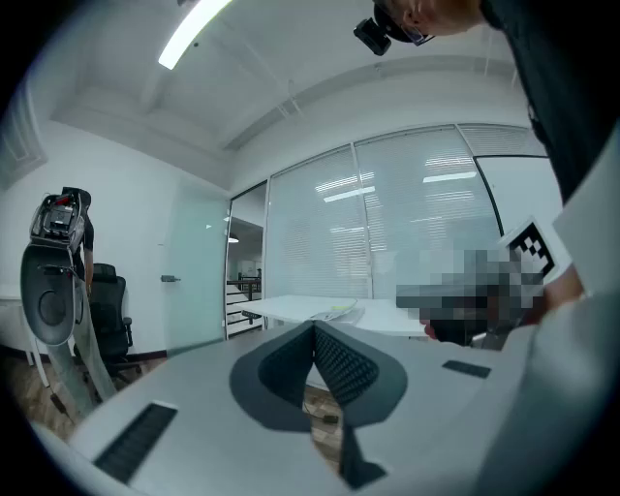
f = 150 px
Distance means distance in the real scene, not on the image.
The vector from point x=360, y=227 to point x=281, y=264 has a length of 85 cm.
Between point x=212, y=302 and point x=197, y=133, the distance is 268 cm.
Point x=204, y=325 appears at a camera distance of 161 cm.
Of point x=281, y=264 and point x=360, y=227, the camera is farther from point x=281, y=264.
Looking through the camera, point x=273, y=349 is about 7 cm away.
